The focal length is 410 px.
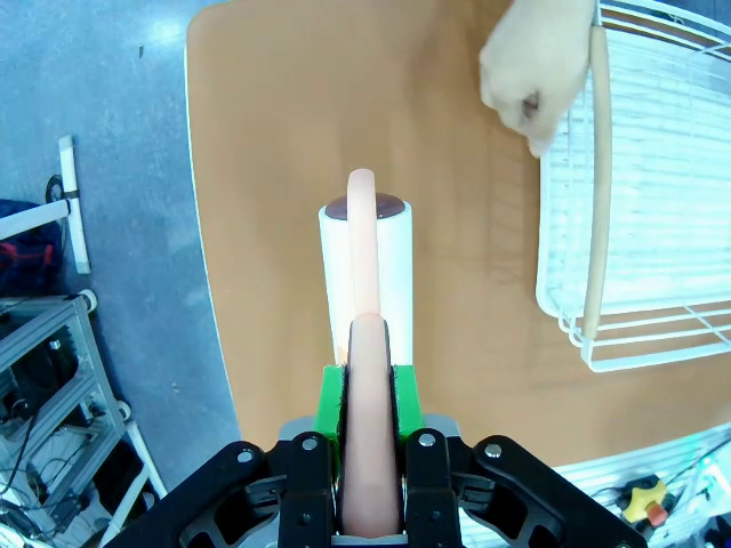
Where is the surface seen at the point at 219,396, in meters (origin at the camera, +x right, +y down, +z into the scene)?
(-0.539, 0.433, 1.437)

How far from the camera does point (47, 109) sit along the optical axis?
3.667 ft

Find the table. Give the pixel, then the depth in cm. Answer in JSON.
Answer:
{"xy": [286, 126], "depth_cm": 38.3}

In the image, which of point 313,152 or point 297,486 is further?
point 313,152

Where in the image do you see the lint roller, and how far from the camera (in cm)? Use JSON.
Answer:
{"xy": [367, 262], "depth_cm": 15.2}

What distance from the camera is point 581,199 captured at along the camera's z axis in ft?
1.294

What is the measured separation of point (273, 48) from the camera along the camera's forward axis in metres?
0.359

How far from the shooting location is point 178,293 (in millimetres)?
1317

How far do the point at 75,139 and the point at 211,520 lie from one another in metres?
1.559

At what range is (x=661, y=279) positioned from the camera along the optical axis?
417 mm

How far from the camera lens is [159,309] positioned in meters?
1.338

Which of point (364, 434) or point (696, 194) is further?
point (696, 194)

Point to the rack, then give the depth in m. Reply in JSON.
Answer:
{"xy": [651, 227], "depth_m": 0.399}

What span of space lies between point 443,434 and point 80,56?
162.9cm

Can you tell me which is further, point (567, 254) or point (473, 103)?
point (567, 254)

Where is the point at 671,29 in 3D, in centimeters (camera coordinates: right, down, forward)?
(35.5, -29.2, 31.8)

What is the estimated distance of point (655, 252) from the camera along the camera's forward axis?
0.408 m

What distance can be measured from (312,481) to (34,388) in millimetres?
1523

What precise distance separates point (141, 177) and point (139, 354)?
66.2 cm

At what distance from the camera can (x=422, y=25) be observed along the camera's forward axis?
13.68 inches
